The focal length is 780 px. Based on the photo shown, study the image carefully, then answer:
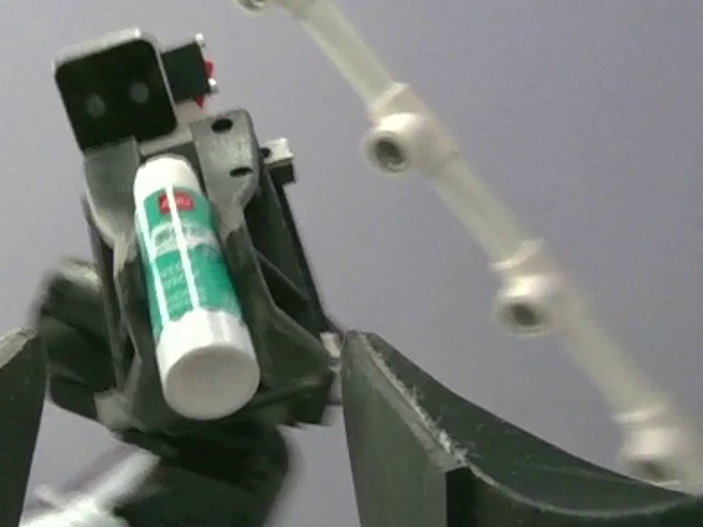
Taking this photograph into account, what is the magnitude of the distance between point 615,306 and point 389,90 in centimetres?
35.6

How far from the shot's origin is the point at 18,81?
70.8 centimetres

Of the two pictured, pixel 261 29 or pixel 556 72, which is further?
pixel 556 72

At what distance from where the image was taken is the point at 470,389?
0.773 metres

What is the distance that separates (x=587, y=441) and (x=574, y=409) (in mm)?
34

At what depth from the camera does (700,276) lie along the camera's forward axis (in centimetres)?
81.1

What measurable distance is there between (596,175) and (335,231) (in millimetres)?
254

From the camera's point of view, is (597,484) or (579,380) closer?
(597,484)

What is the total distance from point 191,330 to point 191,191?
5.0 centimetres

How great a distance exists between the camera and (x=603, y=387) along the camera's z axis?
0.617 m

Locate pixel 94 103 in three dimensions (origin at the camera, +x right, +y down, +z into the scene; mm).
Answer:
(-100, -62, 292)

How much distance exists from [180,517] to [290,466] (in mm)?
55

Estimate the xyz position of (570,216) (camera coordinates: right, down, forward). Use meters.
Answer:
(0.203, -0.045, 0.780)

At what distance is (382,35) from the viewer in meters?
0.737

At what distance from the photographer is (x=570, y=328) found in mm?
587

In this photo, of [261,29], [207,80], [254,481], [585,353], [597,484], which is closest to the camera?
[597,484]

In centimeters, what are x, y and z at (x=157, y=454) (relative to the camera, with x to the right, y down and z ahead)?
(-8.8, 8.6, 34.6)

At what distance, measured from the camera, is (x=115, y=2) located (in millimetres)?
718

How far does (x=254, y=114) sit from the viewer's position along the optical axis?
2.380 feet

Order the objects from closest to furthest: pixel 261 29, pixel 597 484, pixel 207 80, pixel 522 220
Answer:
pixel 597 484
pixel 207 80
pixel 261 29
pixel 522 220

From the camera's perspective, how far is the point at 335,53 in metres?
0.563

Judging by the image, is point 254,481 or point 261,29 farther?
point 261,29

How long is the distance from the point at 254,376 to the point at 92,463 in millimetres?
642
